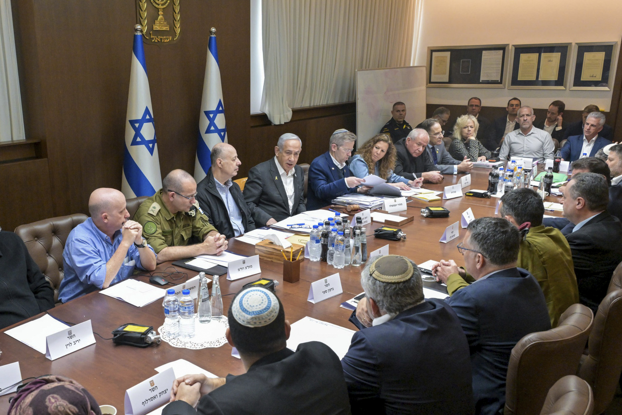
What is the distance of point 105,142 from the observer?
4.18 metres

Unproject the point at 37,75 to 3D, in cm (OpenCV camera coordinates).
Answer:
(-197, -95, 362)

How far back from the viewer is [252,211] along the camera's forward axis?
4.02m

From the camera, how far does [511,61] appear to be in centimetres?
833

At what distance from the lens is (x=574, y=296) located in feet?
7.91

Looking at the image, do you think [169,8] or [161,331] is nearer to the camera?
[161,331]

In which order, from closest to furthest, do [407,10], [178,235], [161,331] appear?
[161,331], [178,235], [407,10]

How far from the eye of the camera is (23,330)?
1998 millimetres

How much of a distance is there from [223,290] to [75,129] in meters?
2.30

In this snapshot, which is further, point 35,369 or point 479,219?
point 479,219

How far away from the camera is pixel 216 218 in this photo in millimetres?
3586

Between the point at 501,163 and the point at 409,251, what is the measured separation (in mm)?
3512

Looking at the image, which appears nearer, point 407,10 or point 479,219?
point 479,219

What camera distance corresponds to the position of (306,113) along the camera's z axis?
6754 millimetres

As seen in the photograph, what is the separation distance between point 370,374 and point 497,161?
550 centimetres

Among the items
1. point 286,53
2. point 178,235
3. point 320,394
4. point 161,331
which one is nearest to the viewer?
point 320,394

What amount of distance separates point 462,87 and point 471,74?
0.84 feet

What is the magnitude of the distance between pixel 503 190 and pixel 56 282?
3.80m

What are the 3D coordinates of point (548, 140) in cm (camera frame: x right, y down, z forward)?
(309, -87, 657)

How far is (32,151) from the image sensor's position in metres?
3.78

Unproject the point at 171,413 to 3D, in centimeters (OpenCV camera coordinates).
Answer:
(-36, 53, 129)

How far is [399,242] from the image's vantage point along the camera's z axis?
328cm

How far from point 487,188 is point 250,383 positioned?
425cm
